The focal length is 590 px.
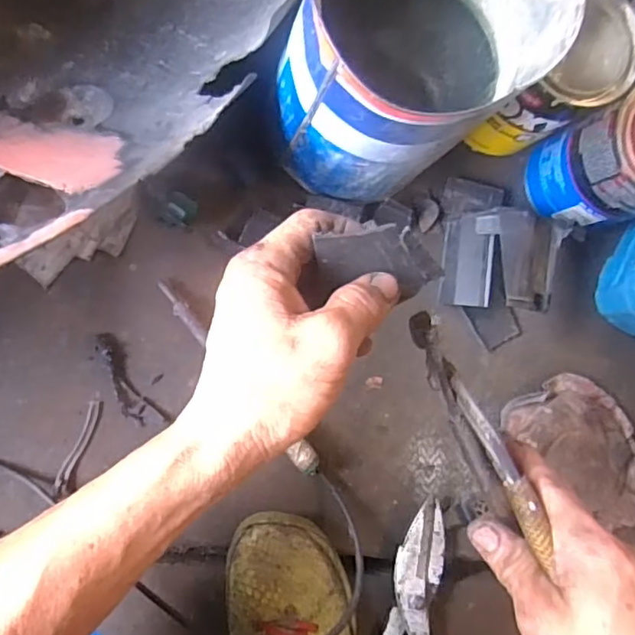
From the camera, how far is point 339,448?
536 mm

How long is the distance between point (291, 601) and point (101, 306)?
0.290m

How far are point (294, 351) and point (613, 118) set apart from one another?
39.5 cm

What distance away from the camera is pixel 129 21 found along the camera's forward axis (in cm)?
49.5

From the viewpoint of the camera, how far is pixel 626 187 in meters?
0.514

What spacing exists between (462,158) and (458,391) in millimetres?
333

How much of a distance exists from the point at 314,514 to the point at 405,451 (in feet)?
0.335

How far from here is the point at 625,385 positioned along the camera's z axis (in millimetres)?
621

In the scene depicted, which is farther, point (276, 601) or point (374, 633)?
point (374, 633)

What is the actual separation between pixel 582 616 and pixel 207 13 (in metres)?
0.498

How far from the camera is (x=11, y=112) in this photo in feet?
1.368

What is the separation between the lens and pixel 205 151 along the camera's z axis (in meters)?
0.506

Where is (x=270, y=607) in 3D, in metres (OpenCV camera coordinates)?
(-0.039, 0.231, 0.466)

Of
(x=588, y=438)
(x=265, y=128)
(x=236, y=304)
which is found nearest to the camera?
(x=236, y=304)

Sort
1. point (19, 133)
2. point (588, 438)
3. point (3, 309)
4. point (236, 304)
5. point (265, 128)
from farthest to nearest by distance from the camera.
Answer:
point (588, 438) → point (265, 128) → point (3, 309) → point (19, 133) → point (236, 304)

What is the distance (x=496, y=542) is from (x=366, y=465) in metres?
0.233

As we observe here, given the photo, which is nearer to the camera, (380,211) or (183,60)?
(183,60)

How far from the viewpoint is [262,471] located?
51.6 cm

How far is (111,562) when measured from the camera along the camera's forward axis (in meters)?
0.220

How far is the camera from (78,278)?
0.485 m

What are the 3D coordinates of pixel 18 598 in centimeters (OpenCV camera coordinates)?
(-11.1, 10.5, 20.4)

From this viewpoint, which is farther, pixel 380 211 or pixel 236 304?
pixel 380 211

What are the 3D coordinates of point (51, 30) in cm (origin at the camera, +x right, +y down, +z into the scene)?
(-22.4, -24.2, 46.9)
